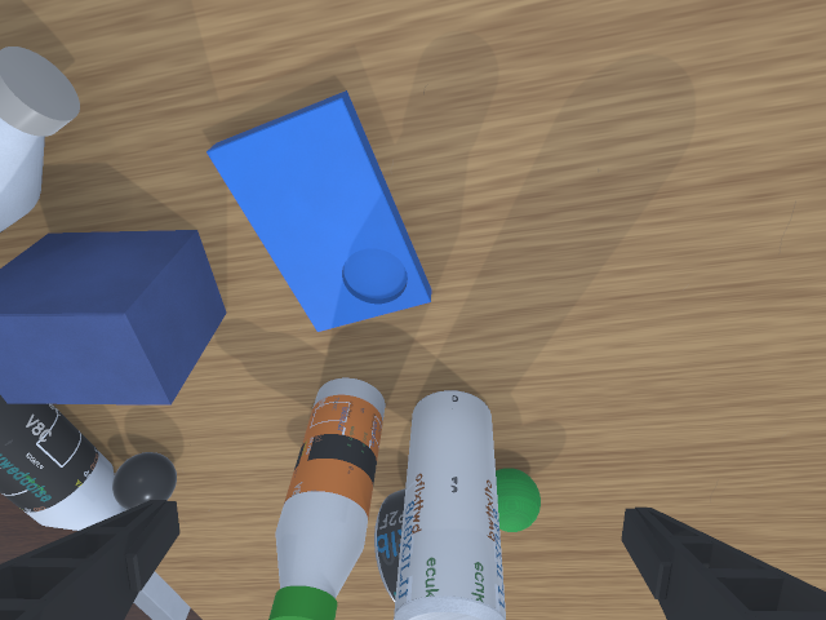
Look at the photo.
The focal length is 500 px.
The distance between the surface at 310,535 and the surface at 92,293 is 15.1 centimetres.
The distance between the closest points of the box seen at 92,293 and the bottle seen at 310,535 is 7.8 centimetres.
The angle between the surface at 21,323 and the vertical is 89 degrees.
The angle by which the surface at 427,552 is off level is 90 degrees.
